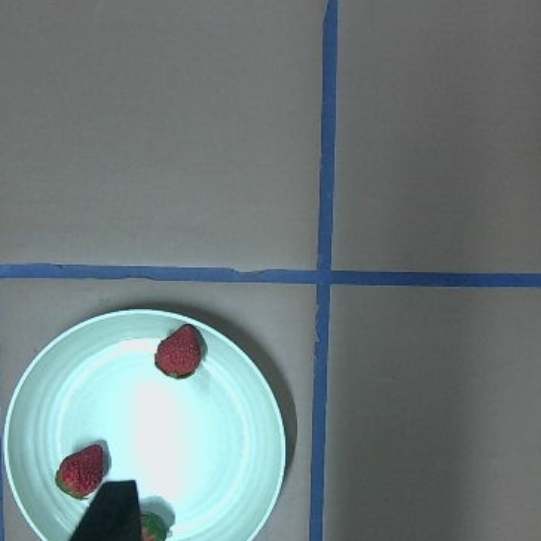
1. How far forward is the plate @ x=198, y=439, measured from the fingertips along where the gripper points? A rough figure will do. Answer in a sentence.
It's 32 cm.
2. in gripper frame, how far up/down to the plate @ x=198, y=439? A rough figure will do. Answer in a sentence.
Move 11 cm down.
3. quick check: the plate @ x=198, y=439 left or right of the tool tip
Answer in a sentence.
For the plate @ x=198, y=439, it's left.
